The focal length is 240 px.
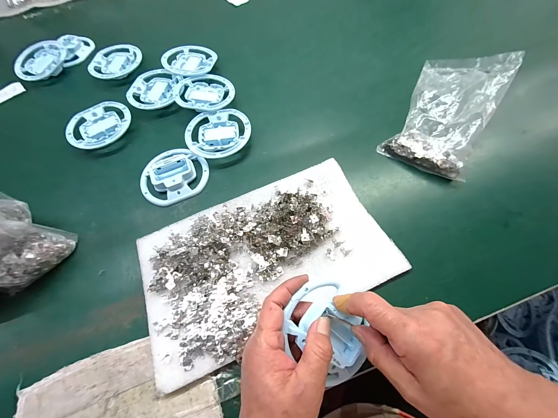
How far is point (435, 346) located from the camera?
0.172 m

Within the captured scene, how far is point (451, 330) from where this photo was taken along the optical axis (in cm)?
17.9

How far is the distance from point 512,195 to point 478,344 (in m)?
0.290

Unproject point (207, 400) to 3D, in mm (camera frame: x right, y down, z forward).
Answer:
(-74, 199, 251)

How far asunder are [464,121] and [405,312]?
33.4 cm

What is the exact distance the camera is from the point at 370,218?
33.0 cm

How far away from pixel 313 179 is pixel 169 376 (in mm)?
295

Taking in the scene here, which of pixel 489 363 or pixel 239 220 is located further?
pixel 239 220

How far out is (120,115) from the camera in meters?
0.439

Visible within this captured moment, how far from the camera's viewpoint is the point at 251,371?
7.88 inches

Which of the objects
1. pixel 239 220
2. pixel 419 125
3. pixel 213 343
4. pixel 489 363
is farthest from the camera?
pixel 419 125

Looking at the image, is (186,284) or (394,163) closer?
(186,284)

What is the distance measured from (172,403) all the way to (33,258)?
248mm

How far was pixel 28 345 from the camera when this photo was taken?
0.989ft

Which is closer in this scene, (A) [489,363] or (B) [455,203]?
(A) [489,363]

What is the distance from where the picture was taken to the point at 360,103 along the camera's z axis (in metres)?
0.444

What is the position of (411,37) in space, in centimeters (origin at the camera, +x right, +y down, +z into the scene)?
(30.5, -39.5, 55.7)

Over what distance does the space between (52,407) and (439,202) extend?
0.532 metres

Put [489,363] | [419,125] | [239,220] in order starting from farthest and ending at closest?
[419,125]
[239,220]
[489,363]

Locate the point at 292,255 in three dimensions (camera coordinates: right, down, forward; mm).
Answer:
(17, 59, 305)

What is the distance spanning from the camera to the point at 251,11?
2.432ft

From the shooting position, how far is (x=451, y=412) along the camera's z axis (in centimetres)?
16.6

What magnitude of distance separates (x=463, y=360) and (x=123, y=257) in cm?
38.3
